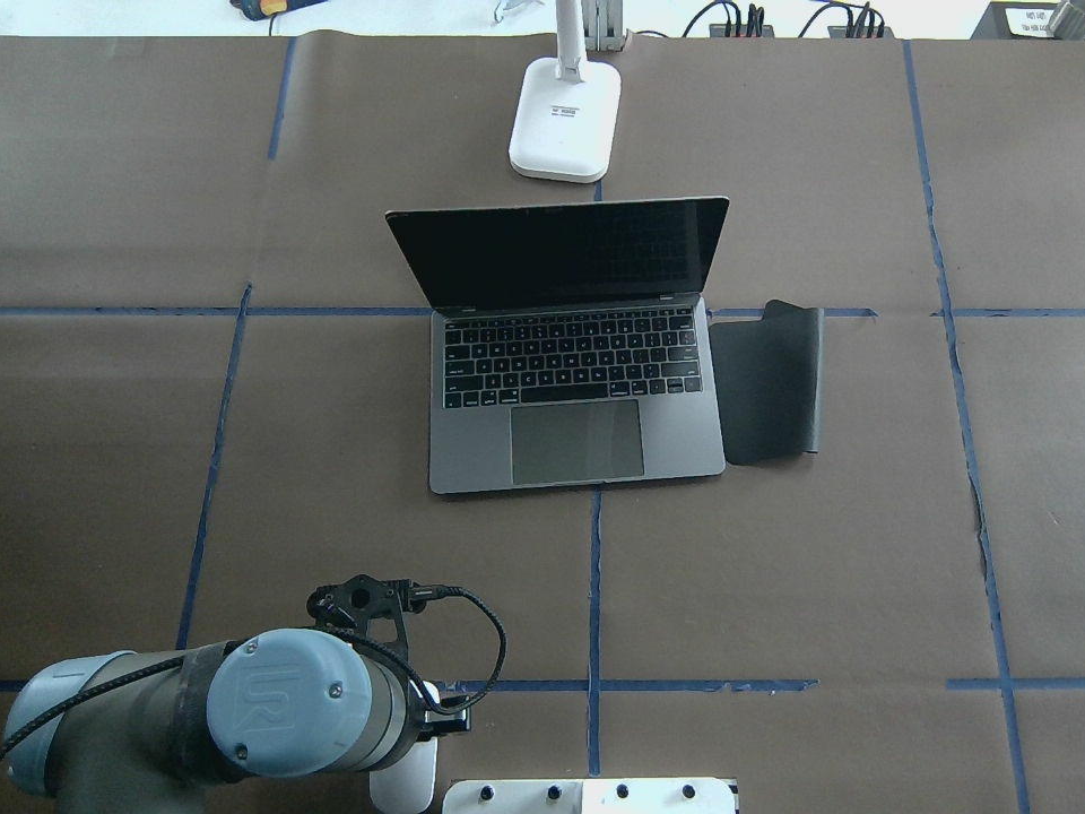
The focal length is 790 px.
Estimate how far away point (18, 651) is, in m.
0.761
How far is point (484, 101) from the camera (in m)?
1.004
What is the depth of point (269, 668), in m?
0.429
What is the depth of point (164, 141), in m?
0.975
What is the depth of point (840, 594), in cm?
79.0
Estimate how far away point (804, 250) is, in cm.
93.0
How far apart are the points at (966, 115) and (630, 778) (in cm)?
86.6
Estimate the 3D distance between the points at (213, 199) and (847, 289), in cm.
75.5
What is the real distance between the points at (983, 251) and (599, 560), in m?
0.579
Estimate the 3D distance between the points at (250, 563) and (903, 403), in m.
0.703
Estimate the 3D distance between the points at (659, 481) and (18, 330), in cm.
73.6
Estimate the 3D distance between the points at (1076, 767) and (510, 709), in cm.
53.1
